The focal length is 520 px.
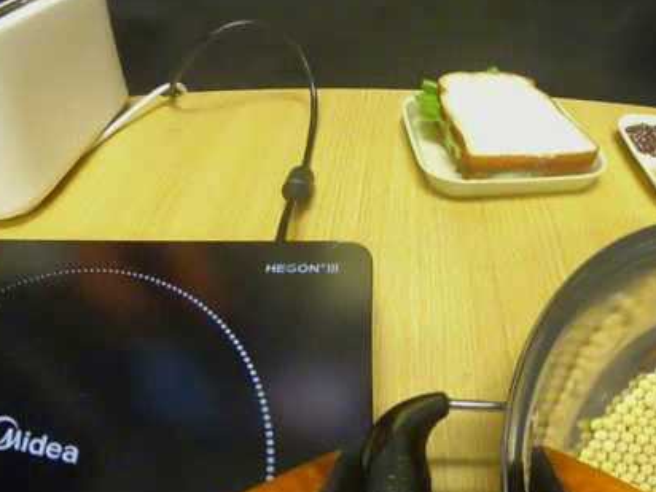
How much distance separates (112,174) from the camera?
0.392m

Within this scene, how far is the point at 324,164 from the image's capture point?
370mm

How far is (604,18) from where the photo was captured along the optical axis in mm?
463

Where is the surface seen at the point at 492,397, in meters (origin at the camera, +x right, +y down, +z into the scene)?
(0.070, 0.077, 0.208)

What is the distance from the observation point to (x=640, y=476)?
152mm

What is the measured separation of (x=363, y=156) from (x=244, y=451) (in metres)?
0.269

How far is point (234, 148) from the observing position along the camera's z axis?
0.406m

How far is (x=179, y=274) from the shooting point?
0.769 ft

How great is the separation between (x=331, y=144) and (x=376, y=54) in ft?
0.730

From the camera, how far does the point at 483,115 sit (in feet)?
1.149

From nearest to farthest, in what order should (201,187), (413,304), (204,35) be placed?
(413,304), (201,187), (204,35)

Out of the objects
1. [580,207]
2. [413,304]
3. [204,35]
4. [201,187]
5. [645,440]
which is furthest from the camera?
[204,35]

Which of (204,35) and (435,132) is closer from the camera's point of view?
(435,132)

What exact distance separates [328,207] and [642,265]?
7.80 inches

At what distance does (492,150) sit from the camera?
316mm

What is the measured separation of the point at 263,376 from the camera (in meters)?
0.187

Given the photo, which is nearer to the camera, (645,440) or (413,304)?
(645,440)

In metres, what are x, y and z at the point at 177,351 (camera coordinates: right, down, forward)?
(-0.063, 0.047, 0.199)

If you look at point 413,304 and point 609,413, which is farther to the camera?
point 413,304

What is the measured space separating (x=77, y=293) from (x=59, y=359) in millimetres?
43

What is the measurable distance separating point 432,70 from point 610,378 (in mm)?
467

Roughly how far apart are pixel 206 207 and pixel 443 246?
0.535 ft

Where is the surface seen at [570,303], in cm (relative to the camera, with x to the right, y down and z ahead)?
(8.7, 2.4, 16.7)
